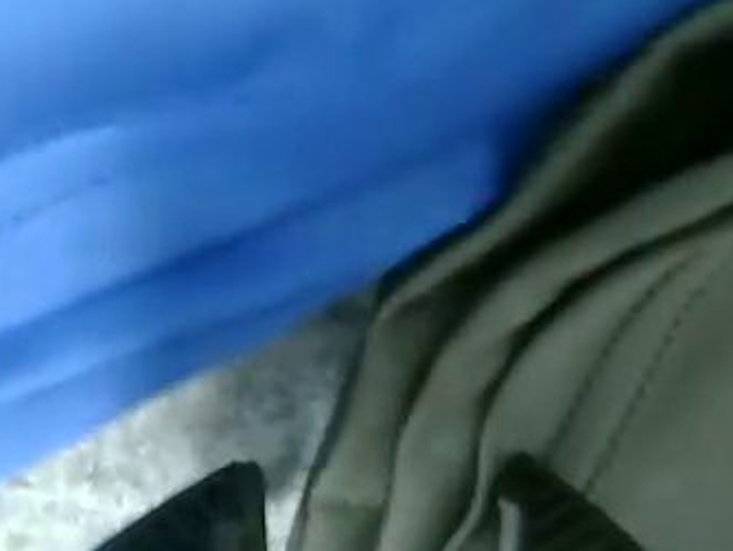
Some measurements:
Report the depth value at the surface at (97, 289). about 4.2in
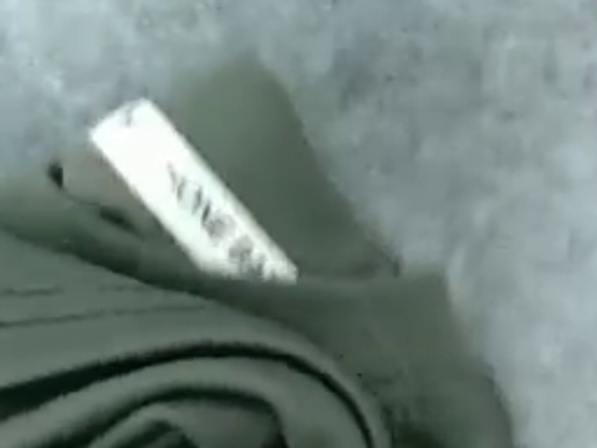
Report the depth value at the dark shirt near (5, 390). about 4.9in
